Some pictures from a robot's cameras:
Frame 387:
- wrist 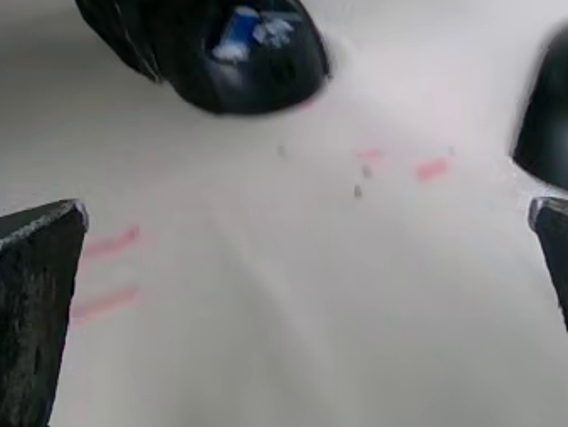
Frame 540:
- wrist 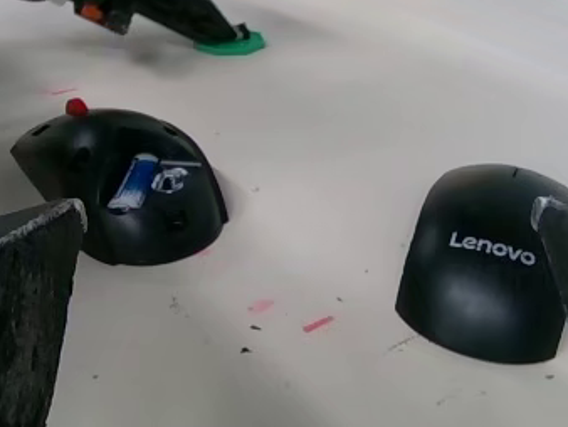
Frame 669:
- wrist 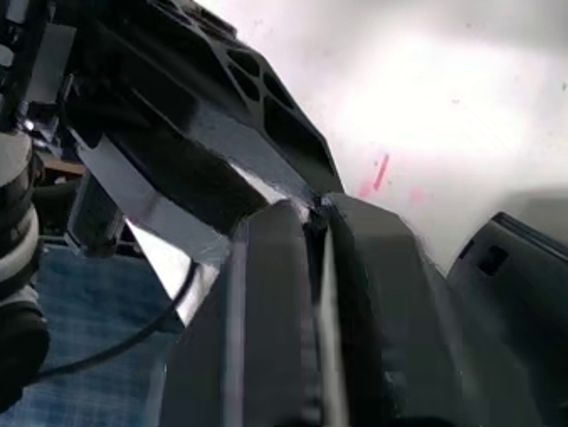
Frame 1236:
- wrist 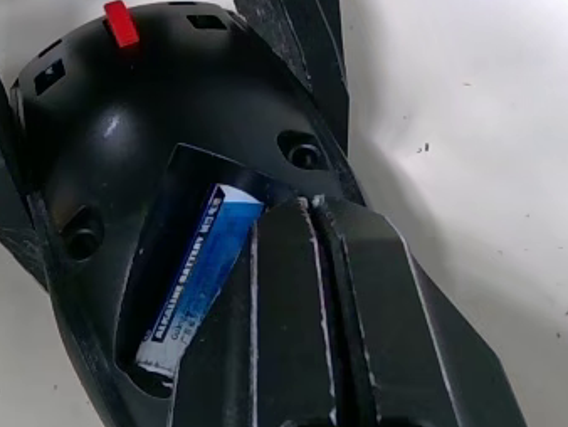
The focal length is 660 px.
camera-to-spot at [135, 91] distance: 0.120 m
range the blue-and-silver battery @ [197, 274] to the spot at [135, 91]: 0.037 m
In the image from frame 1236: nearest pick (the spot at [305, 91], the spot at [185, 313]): the spot at [185, 313]
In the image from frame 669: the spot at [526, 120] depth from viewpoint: 0.197 m
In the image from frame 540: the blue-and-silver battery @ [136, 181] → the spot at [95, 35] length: 0.238 m
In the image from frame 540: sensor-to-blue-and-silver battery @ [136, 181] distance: 0.241 m
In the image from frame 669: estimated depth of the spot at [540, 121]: 0.193 m
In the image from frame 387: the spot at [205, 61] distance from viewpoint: 0.229 m
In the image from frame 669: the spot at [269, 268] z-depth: 0.073 m
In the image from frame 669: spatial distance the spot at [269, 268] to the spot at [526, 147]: 0.144 m
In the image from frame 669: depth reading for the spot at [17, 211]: 0.269 m
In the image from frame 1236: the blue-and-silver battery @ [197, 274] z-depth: 0.107 m
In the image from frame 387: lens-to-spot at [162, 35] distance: 0.242 m
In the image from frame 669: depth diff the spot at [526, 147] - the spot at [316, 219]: 0.097 m
